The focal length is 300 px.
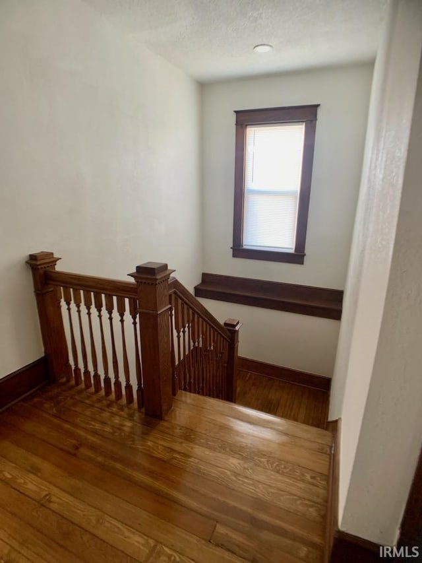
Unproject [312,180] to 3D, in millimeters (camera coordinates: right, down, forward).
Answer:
(1145, -1141, 3363)

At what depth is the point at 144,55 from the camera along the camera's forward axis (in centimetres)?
256

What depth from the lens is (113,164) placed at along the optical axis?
236cm

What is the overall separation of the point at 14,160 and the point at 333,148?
118 inches

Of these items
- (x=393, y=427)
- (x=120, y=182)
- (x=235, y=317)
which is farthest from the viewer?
(x=235, y=317)

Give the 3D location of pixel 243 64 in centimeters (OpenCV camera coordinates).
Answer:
(32, -216, 296)

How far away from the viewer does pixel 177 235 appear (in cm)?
346

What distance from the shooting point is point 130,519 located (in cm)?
123

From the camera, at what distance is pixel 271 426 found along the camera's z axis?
1.75 metres

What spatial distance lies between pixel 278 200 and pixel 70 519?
338cm

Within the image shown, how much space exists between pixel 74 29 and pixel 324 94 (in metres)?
2.43

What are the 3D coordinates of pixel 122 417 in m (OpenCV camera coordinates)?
(-0.53, 0.80, 1.76)

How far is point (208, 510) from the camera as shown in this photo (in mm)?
1271

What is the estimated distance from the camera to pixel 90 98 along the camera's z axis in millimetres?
2090

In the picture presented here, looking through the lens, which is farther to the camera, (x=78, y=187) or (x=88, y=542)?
(x=78, y=187)

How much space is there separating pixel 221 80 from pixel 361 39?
1.53m

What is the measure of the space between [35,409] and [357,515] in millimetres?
1743

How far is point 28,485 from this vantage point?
1354mm

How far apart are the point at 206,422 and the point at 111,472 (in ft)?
1.84

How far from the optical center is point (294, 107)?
325 centimetres

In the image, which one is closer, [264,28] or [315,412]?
[264,28]

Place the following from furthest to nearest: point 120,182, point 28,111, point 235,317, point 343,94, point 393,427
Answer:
1. point 235,317
2. point 343,94
3. point 120,182
4. point 28,111
5. point 393,427

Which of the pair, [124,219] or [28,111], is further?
[124,219]
